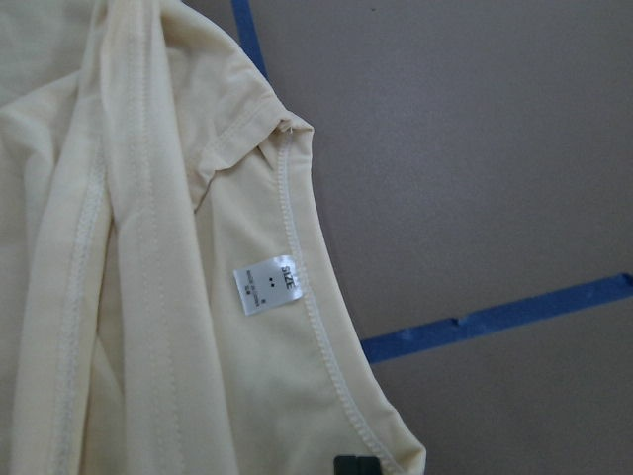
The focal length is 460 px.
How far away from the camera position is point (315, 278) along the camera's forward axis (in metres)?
0.19

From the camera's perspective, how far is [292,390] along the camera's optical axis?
175 mm

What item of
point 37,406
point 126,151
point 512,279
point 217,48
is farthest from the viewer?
point 217,48

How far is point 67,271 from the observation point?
192 millimetres

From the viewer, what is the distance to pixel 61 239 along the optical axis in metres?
0.20

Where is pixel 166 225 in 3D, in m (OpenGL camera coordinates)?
(-0.067, 0.005, -0.202)

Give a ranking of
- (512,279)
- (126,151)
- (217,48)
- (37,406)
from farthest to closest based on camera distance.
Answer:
(217,48)
(126,151)
(512,279)
(37,406)

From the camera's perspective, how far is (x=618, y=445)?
6.45 inches

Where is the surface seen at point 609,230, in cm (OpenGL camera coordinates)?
(12.9, 0.3, -20.1)

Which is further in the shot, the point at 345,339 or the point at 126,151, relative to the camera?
the point at 126,151

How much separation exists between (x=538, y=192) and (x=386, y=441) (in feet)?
0.43

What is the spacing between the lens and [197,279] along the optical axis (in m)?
0.19

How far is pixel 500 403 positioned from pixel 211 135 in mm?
176

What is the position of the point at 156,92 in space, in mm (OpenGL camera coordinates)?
(-81, 72, -229)

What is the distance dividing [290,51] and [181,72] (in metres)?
0.06

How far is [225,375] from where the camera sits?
18.1 cm

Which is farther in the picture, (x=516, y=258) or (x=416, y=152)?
(x=416, y=152)

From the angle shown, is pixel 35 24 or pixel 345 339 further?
pixel 35 24

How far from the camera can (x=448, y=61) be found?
0.25 meters

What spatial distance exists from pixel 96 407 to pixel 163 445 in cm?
3.6

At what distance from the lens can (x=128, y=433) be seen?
0.17 metres

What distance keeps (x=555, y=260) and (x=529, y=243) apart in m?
0.01
